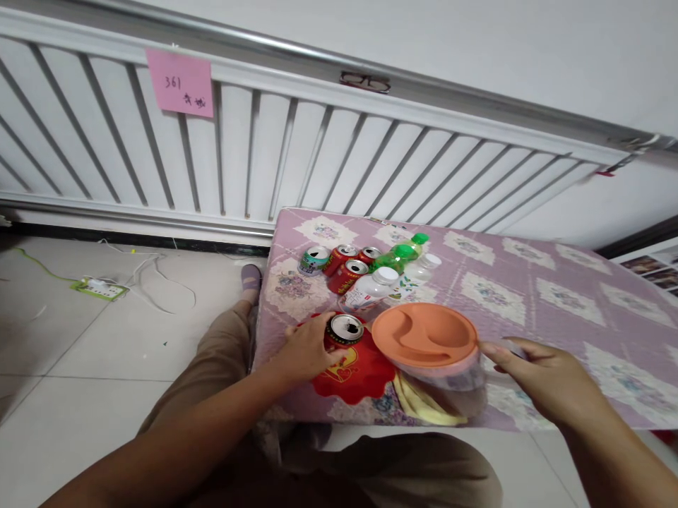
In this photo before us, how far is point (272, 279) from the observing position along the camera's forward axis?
20.93 inches

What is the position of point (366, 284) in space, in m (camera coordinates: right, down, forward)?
(0.050, 0.077, 0.439)

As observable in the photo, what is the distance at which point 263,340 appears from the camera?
1.320 ft

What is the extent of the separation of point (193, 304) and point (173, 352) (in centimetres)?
24.1

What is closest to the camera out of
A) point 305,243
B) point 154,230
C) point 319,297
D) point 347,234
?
point 319,297

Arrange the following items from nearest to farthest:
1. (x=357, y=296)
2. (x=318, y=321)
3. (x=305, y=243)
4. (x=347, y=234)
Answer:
(x=318, y=321)
(x=357, y=296)
(x=305, y=243)
(x=347, y=234)

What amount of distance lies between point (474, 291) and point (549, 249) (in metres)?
0.757

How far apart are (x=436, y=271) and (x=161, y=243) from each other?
1267mm

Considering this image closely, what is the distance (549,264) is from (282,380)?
120.9 centimetres

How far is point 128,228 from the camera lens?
0.864m

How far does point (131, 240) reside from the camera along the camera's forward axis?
98.2cm

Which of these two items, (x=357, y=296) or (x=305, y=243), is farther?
(x=305, y=243)

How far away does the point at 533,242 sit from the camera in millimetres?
1246

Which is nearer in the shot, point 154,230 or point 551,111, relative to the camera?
point 551,111

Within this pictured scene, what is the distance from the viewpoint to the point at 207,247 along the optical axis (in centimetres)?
108.2

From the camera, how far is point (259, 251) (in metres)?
1.338

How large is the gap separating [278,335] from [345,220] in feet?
2.039

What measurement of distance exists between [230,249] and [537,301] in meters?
1.268

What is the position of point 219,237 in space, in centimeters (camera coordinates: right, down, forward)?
(-58.4, -11.0, 100.0)

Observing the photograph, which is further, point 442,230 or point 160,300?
point 442,230

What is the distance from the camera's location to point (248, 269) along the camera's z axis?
0.929m

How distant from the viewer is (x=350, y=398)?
13.82 inches

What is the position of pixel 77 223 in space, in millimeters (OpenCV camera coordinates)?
(-1159, -180, 789)
